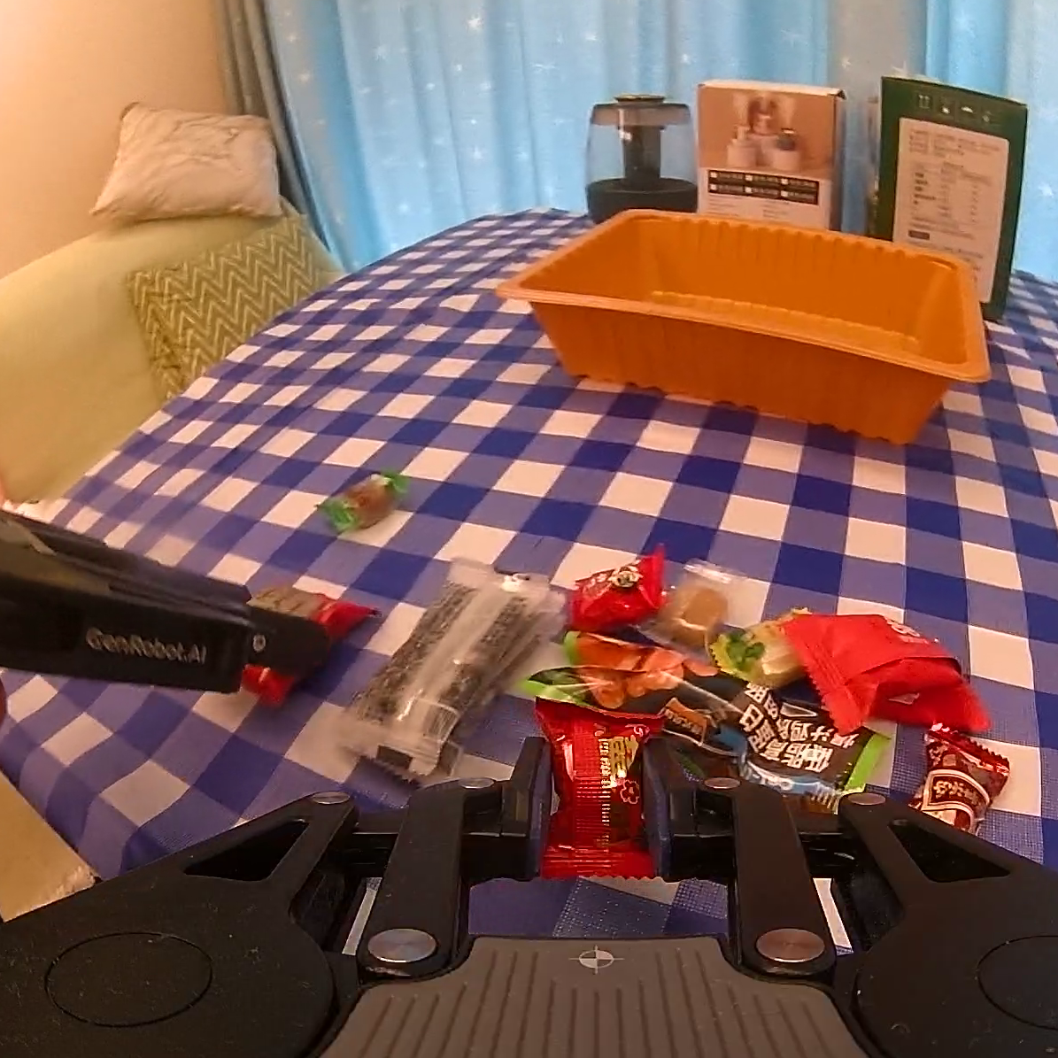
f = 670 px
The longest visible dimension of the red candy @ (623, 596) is 3.7 centimeters.
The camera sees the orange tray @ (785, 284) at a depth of 45.3 centimeters.
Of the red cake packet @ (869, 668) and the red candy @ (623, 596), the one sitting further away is the red candy.
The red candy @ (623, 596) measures 2.2 centimeters across.
